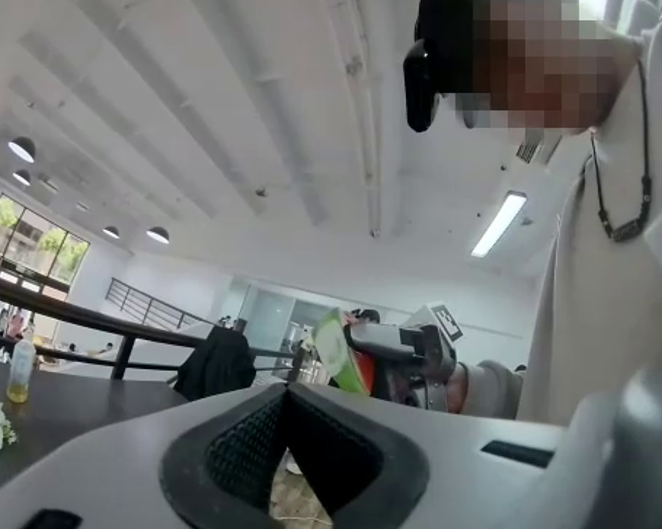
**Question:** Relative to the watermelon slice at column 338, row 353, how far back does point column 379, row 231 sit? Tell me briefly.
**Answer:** 3.63 metres, approximately.

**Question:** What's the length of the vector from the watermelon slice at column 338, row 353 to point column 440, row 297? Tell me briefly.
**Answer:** Approximately 3.78 metres.

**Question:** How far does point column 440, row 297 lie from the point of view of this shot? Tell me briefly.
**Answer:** It's roughly 3.52 metres from the lens.

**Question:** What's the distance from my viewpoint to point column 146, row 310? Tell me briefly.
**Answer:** Depth: 4.41 metres.

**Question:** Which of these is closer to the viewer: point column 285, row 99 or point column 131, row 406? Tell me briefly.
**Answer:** It's point column 131, row 406.

